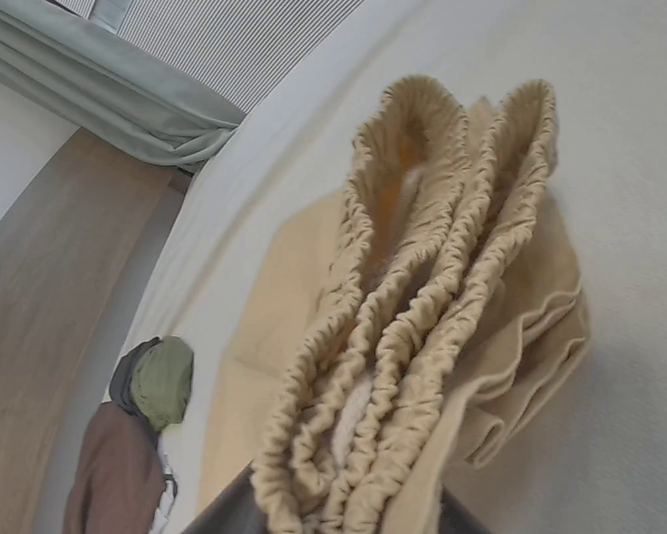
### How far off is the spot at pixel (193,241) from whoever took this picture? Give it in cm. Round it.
Roughly 68 centimetres.

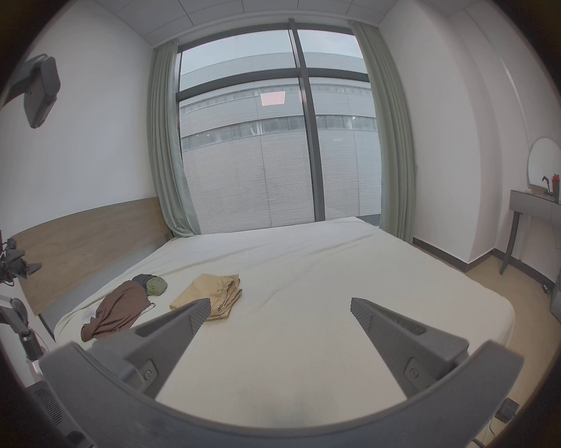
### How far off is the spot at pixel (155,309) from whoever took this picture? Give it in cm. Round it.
Roughly 46 centimetres.

